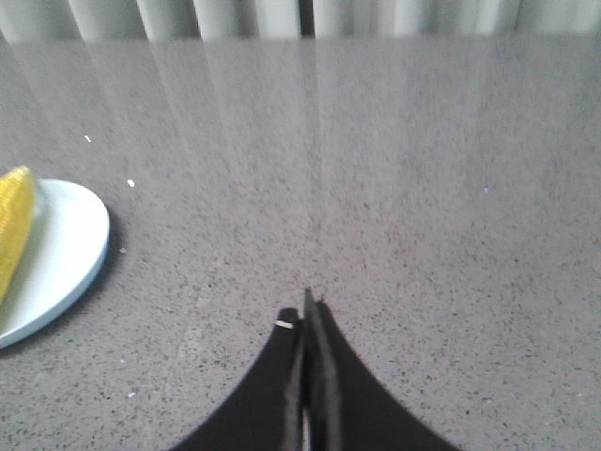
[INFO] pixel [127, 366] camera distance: 31.0 cm
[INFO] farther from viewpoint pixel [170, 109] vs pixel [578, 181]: pixel [170, 109]
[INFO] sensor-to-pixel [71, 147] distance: 51.8 cm
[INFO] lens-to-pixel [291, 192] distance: 43.1 cm
